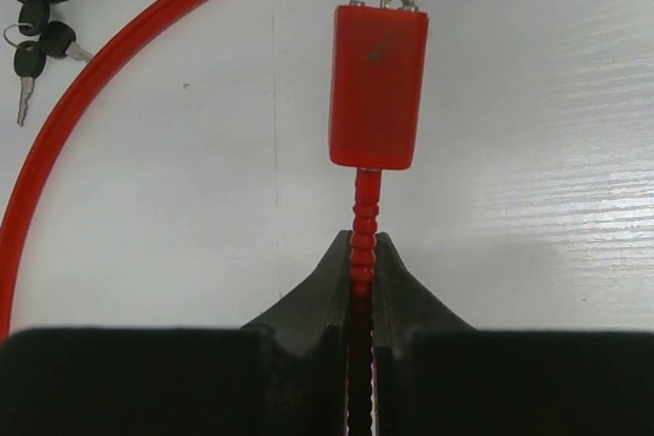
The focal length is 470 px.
the red rectangular plastic block measured width:
17 mm.
length estimate for the red rectangular plastic block:
30 mm.
depth order the red rectangular plastic block vs the key located at (57, 41) - farther:
The key.
